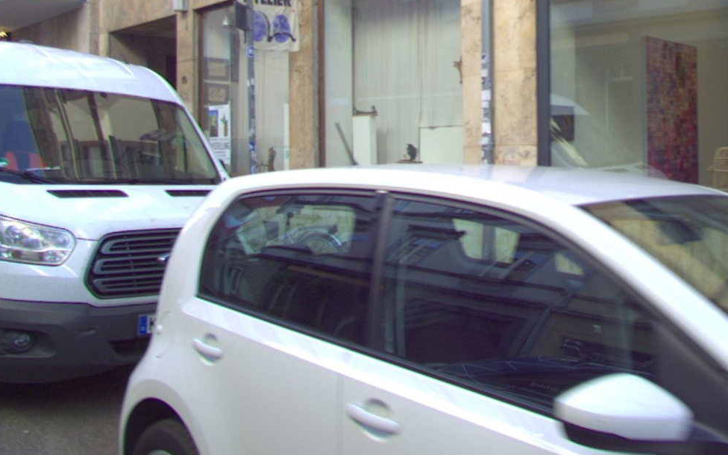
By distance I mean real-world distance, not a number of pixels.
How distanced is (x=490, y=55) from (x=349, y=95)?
300cm

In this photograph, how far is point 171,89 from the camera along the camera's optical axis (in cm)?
639

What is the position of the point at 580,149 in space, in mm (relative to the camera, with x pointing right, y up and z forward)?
(2140, 737, 6999)

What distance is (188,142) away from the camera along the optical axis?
6087mm

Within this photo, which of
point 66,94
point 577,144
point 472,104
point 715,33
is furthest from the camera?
point 715,33

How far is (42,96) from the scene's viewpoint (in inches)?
221

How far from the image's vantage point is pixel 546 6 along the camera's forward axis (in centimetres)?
631

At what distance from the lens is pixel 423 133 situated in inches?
340

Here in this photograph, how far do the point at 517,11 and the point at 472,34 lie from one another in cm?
145

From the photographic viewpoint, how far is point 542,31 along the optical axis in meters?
6.37

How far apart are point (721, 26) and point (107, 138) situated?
7842 millimetres

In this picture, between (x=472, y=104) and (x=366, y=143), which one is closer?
(x=472, y=104)

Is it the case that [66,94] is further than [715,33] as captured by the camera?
No

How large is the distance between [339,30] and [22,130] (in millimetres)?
4209

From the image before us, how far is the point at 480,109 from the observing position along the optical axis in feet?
23.0

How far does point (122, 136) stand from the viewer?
22.4ft

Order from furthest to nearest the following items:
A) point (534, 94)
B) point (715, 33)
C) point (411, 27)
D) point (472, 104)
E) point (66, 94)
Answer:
point (715, 33), point (411, 27), point (472, 104), point (534, 94), point (66, 94)

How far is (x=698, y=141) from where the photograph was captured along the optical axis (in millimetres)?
8840

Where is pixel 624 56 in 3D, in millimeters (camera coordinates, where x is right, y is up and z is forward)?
(2907, 1840, 7720)

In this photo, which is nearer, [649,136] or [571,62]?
[571,62]

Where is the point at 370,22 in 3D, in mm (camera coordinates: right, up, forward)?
(81, 2558, 9275)

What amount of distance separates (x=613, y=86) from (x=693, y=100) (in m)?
1.83

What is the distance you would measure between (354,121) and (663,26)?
404cm
